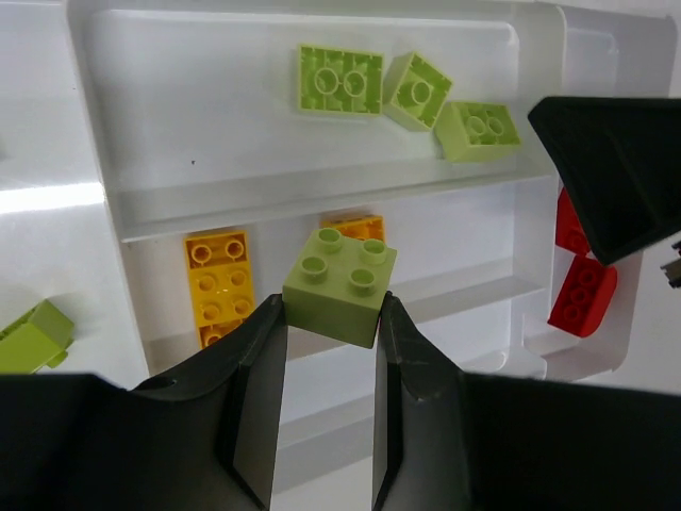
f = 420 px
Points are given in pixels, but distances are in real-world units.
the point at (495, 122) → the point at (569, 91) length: 10cm
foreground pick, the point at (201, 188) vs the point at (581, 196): the point at (581, 196)
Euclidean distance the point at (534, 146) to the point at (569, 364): 20cm
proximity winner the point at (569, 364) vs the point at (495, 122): the point at (495, 122)
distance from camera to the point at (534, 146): 28cm
